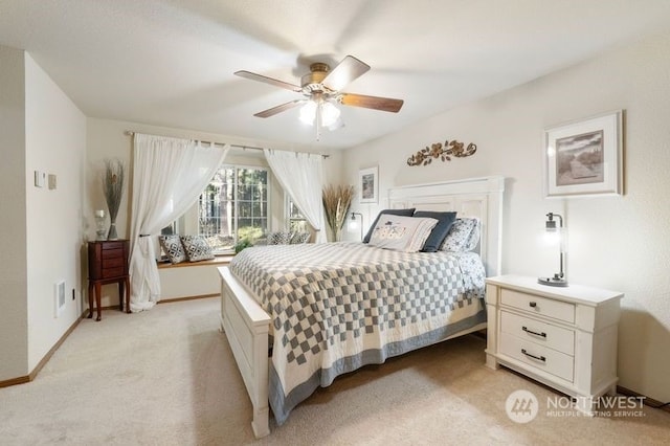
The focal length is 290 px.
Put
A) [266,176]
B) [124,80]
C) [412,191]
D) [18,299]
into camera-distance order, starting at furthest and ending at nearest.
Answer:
[266,176]
[412,191]
[124,80]
[18,299]

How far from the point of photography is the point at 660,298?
5.94ft

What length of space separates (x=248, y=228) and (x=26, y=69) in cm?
310

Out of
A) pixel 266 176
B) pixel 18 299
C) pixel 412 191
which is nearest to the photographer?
pixel 18 299

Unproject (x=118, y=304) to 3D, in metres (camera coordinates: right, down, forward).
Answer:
(-2.68, 1.01, 3.62)

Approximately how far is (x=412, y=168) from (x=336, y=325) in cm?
254

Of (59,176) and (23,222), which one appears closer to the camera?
(23,222)

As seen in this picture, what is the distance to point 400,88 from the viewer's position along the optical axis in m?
2.62

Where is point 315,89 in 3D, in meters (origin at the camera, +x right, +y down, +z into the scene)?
(-0.14, -0.97, 2.12)

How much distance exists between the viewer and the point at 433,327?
2232 millimetres

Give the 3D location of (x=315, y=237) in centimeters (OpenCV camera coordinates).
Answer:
(-32, 23, 483)

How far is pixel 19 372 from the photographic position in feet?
6.57

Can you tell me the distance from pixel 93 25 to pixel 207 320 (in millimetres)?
2674

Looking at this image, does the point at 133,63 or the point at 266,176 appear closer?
the point at 133,63

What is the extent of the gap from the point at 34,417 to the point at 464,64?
11.8 ft

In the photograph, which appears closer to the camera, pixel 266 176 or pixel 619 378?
pixel 619 378

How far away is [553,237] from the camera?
2.18 meters

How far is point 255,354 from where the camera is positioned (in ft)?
5.03

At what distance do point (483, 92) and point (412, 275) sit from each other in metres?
1.87

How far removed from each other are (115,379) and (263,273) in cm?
135

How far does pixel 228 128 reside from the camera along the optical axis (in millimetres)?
3838

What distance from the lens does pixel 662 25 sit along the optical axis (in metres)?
1.74

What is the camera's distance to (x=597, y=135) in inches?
81.0
